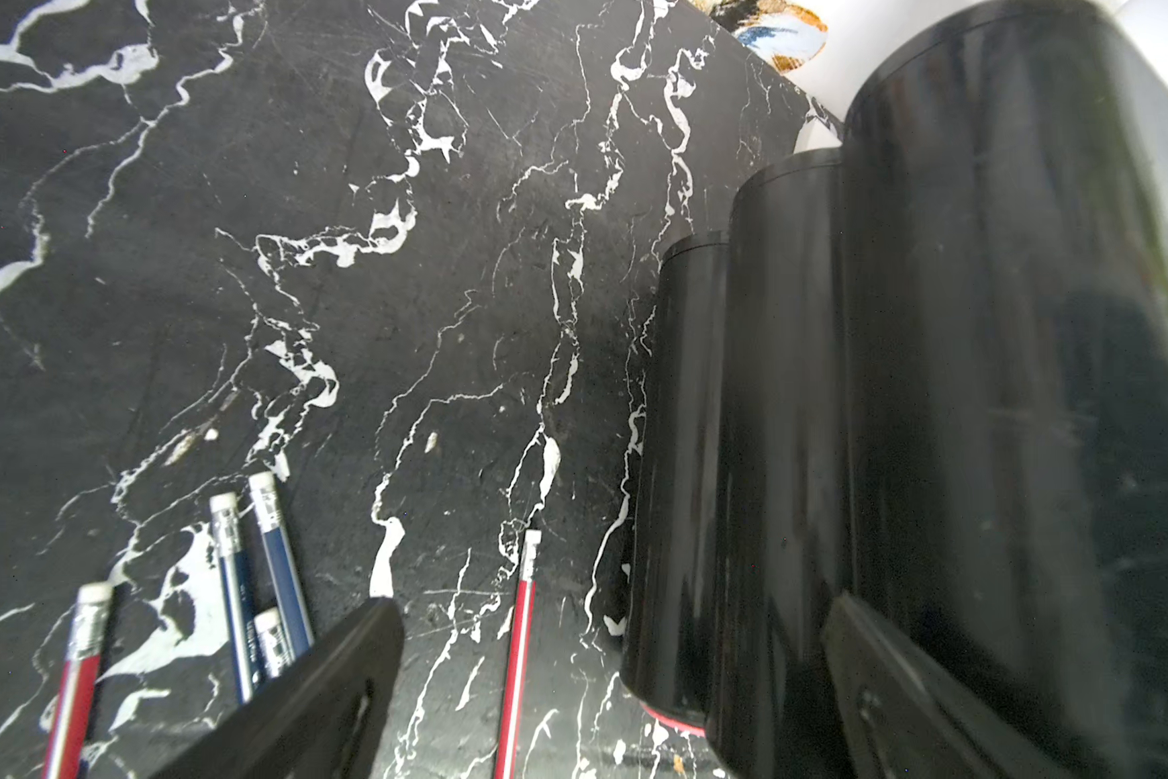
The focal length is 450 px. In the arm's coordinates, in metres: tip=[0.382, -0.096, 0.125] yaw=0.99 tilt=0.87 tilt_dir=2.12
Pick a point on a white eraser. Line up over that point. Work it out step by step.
White eraser: at (95, 592)
Where the gripper would land: (496, 568)
Error right in the image: about -0.122 m
Error up in the image: about 0.000 m
Image right, in the arm's axes = (cos(yaw), sin(yaw)) = (cos(0.99), sin(0.99)) = (0.549, 0.836)
Image up, in the arm's axes = (-sin(yaw), cos(yaw)) = (-0.836, 0.549)
Move = error right * image right + error up * image up = -0.122 * (0.549, 0.836) + 0.000 * (-0.836, 0.549) = (-0.067, -0.102) m
Goal = tip + move = (0.382, -0.096) + (-0.067, -0.102) = (0.315, -0.198) m
Distance to move = sqrt((-0.067)^2 + (-0.102)^2) = 0.122 m
Lined up already (within 0.02 m)? 0.122 >= 0.02, so no
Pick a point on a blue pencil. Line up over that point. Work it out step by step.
Blue pencil: at (288, 587)
Where the gripper would land: (496, 568)
Error right in the image: about -0.073 m
Error up in the image: about -0.002 m
Image right, in the arm's axes = (cos(yaw), sin(yaw)) = (cos(0.99), sin(0.99)) = (0.549, 0.836)
Image up, in the arm's axes = (-sin(yaw), cos(yaw)) = (-0.836, 0.549)
Move = error right * image right + error up * image up = -0.073 * (0.549, 0.836) + (-0.002) * (-0.836, 0.549) = (-0.038, -0.062) m
Goal = tip + move = (0.382, -0.096) + (-0.038, -0.062) = (0.344, -0.158) m
Distance to move = sqrt((-0.038)^2 + (-0.062)^2) = 0.073 m
Lined up already (within 0.02 m)? 0.073 >= 0.02, so no
